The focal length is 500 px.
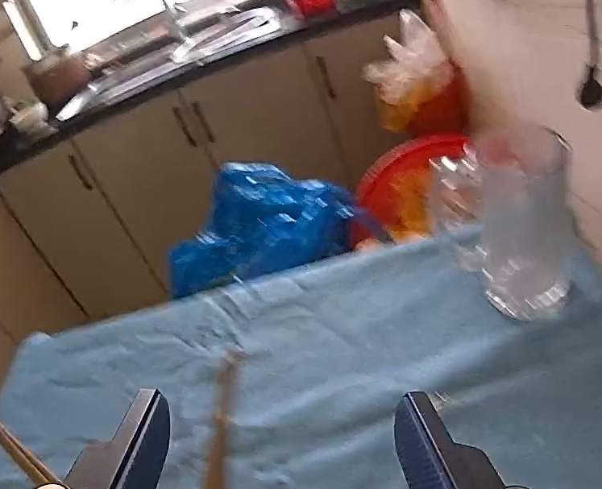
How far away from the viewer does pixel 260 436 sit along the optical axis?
0.395 m

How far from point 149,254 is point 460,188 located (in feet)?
4.535

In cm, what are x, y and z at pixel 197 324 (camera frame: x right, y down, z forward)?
(-11.4, 8.8, 53.5)

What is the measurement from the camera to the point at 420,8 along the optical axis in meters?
1.196

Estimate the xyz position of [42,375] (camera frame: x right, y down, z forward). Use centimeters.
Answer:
(-32.5, 16.3, 54.7)

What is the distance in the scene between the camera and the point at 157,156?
4.643 feet

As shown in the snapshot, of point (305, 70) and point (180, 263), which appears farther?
point (305, 70)

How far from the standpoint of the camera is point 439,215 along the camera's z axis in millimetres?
413

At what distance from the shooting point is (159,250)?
1611 millimetres

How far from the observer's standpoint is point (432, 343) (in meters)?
0.421

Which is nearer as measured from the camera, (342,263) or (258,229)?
(342,263)

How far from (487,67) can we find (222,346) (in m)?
0.751

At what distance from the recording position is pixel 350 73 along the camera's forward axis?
4.278ft

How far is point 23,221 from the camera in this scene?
1502 millimetres

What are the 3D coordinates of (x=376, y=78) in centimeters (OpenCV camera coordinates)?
(18.2, -39.7, 112.8)

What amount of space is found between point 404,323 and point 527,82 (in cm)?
52.2

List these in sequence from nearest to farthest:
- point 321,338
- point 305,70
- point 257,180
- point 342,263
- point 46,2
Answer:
point 321,338 → point 342,263 → point 257,180 → point 305,70 → point 46,2

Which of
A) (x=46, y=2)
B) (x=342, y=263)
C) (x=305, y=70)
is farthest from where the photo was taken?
(x=46, y=2)

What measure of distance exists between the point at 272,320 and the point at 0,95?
1817 mm

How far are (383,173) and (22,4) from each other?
1.683 metres

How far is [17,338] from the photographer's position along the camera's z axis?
1348mm

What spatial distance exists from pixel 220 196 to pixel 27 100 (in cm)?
131.1

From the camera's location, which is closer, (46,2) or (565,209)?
(565,209)
